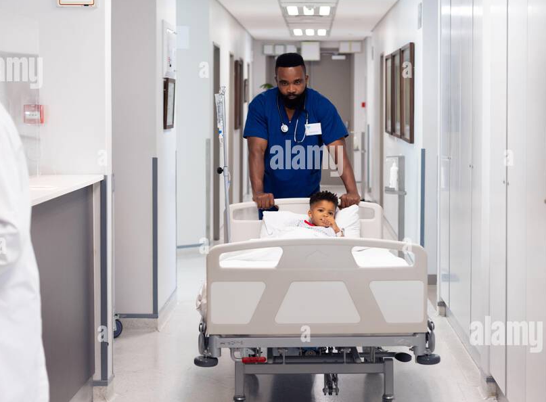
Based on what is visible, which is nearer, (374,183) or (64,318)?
(64,318)

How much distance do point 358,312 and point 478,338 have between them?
188 cm

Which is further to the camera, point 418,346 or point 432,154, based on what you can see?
point 432,154

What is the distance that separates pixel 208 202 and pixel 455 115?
4.02m

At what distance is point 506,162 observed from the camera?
4361 mm

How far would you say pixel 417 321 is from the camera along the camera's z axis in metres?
3.54

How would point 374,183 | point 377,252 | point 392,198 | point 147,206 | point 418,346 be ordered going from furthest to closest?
point 374,183, point 392,198, point 147,206, point 377,252, point 418,346

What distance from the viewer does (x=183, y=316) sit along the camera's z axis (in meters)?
6.74

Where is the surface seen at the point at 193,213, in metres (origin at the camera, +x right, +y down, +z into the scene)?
(-0.86, 0.13, 9.32)

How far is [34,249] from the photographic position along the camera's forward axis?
3.65m

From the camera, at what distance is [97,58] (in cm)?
470

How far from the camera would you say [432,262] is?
770 cm

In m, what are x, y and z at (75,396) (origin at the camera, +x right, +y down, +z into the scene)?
(-0.98, 0.97, 4.35)

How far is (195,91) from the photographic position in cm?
925

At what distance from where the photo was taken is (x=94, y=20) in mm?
4682

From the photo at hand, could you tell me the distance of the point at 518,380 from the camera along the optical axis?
161 inches

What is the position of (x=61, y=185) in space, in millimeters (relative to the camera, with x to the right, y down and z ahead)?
(-981, -71, 4064)

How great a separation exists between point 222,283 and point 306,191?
1.80m

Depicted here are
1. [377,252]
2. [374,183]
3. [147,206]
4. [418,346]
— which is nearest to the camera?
[418,346]

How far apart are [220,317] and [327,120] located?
193 centimetres

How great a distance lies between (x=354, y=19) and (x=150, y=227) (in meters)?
7.30

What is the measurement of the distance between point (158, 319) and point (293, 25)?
829 cm

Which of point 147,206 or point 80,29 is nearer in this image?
point 80,29
